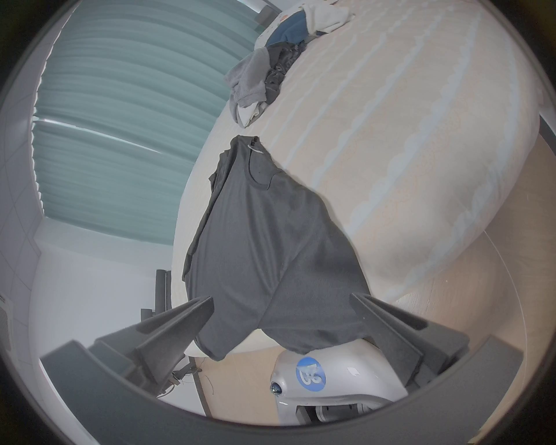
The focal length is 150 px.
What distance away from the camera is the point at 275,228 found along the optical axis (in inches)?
8.36

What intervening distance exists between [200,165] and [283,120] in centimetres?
88.6

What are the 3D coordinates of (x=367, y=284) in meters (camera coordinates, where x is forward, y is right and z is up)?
(0.114, 0.079, -0.054)

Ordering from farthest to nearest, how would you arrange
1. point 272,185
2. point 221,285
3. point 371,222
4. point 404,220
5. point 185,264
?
point 185,264 → point 221,285 → point 272,185 → point 371,222 → point 404,220

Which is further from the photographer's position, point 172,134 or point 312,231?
point 172,134

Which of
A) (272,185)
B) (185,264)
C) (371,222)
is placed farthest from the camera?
(185,264)

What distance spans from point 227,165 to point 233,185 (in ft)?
0.26

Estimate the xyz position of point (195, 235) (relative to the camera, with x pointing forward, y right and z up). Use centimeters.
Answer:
(50.2, -29.8, -4.5)

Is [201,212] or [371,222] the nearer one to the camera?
[371,222]

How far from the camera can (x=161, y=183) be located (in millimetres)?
1516

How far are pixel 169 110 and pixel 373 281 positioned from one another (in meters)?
1.81

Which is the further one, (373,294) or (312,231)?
(312,231)

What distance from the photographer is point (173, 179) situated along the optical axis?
1552 mm

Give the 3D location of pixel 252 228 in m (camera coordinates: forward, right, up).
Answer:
(0.257, -0.044, -0.010)

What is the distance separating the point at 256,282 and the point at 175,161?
181.3 centimetres

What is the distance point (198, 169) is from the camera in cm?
93.0

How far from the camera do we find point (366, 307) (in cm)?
6.9

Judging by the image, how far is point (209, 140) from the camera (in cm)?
95.2

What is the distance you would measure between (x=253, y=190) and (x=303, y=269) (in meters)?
0.19

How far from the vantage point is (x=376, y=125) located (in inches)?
5.01

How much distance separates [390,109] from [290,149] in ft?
0.50

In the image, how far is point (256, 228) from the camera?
24.8 centimetres

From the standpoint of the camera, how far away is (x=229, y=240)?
313mm
